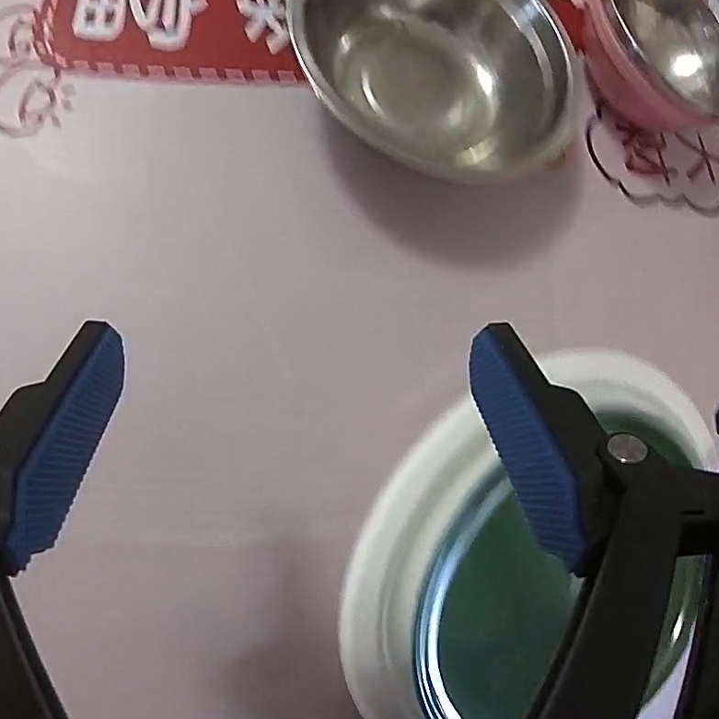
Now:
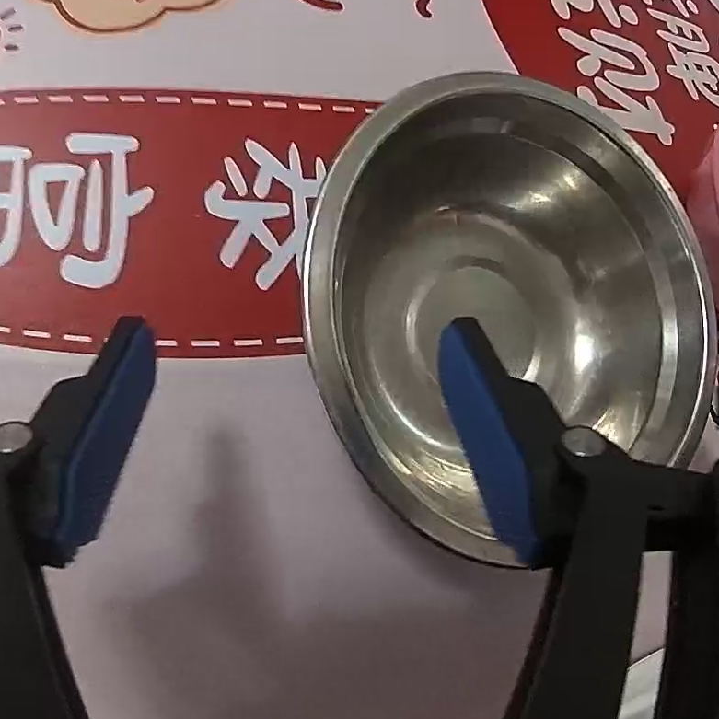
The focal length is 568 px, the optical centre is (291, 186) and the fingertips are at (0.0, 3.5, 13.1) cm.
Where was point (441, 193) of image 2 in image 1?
[382, 0]
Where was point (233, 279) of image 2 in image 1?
[254, 46]
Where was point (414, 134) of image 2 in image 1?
out of view
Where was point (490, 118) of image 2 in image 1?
out of view
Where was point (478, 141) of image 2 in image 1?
out of view
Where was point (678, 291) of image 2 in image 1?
[554, 63]
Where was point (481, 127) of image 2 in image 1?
out of view
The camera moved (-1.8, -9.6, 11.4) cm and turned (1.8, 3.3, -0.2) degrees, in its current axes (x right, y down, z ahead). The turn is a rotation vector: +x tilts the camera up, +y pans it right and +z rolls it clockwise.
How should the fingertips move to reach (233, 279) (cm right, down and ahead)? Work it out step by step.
In image 1: (254, 46)
Lens distortion: small
Corrected for the turn = (254, 46) rotated by (-1.8, -3.3, 0.2) degrees = (222, 64)
Disparity in y = 64 - 279 = -215 px
Pixels from centre = 64 - 186 = -122 px
Depth = (focal length · move down - pixels from centre · move ahead) / disparity = (568 · (-9.6) - (-122) · 11.4) / (-215) = (-5452.8 - (-1390.8)) / (-215) = -4062 / (-215) = 18.9 cm
Right of the camera = (x - centre x) · depth / focal length = (233 - 291) · 18.9 / 568 = -1.9 cm
Down from the camera = (y - centre y) · depth / focal length = (279 - 186) · 18.9 / 568 = 3.1 cm
Offset = (right, down, depth) - fingertips = (-1.9, 3.1, 18.9) - (0.0, 3.5, 13.1) = (-1.9, -0.4, 5.8) cm
If I closed now, would that point be between the fingertips? no
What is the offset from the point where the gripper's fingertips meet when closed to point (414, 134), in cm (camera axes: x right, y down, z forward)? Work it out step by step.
In image 1: out of view, so can't triangulate
Estimated depth ≈ 16.6 cm
Right of the camera = (x - centre x) · depth / focal length = (414 - 291) · 16.6 / 568 = 3.6 cm
Down from the camera = (y - centre y) · depth / focal length = (134 - 186) · 16.6 / 568 = -1.5 cm
Offset = (right, down, depth) - fingertips = (3.6, -1.5, 16.6) - (0.0, 3.5, 13.1) = (3.6, -5.0, 3.5) cm
If I closed now, would that point be between the fingertips? no
